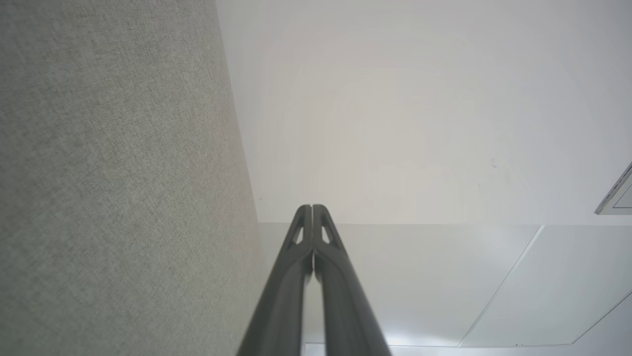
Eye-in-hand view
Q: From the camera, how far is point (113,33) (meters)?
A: It's roughly 0.144m from the lens.
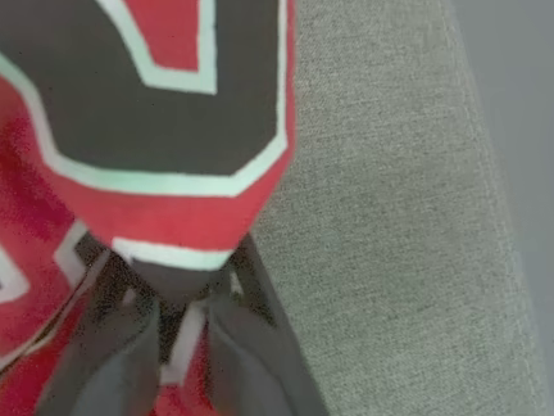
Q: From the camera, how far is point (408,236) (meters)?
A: It's roughly 0.223m from the lens.
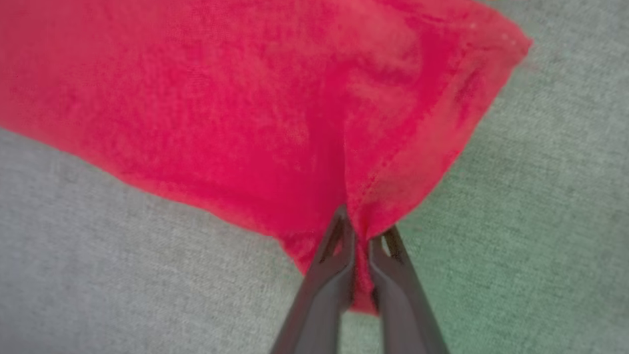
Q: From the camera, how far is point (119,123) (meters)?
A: It's roughly 0.116m from the lens.
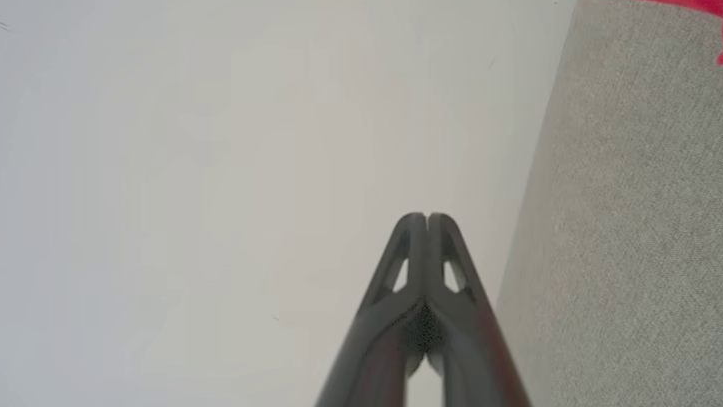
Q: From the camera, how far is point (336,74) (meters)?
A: It's roughly 0.548m from the lens.
